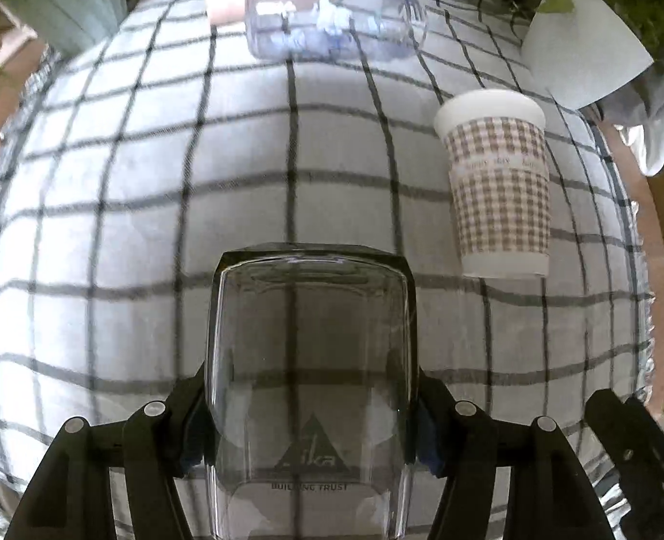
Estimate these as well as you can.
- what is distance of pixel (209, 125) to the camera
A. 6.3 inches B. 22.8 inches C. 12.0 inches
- A
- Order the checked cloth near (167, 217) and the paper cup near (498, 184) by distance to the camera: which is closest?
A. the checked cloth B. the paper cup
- B
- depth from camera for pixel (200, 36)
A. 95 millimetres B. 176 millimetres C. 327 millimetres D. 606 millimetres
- B
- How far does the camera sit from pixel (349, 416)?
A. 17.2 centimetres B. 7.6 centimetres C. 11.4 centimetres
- B
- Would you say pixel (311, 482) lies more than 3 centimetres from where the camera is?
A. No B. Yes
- B
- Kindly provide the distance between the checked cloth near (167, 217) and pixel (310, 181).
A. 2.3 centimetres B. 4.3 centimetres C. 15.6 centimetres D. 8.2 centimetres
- D
